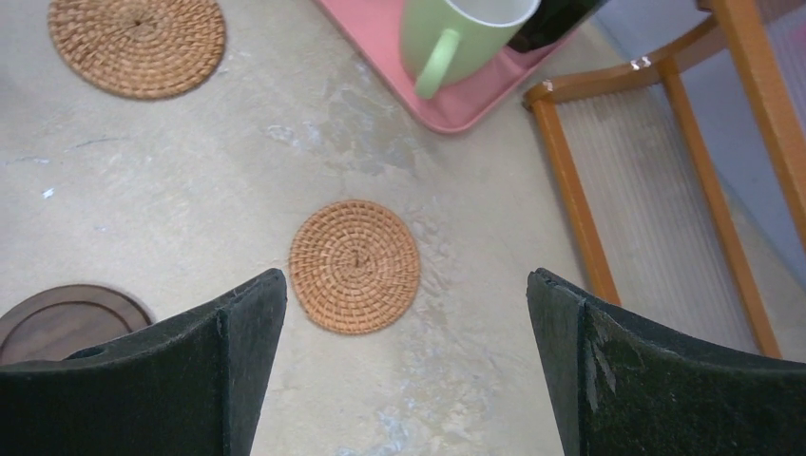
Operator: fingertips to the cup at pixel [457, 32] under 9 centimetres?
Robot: nope
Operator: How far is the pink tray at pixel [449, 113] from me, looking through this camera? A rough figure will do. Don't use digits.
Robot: thirty-five centimetres
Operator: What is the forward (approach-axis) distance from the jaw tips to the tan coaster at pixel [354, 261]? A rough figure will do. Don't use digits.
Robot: nine centimetres
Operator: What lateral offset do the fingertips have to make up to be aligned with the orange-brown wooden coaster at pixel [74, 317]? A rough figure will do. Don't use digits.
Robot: left: twenty centimetres
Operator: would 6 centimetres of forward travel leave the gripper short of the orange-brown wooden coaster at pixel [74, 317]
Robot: nope
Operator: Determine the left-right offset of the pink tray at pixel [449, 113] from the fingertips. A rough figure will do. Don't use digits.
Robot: right: three centimetres
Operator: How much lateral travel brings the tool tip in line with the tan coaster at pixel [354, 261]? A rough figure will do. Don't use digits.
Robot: left: four centimetres
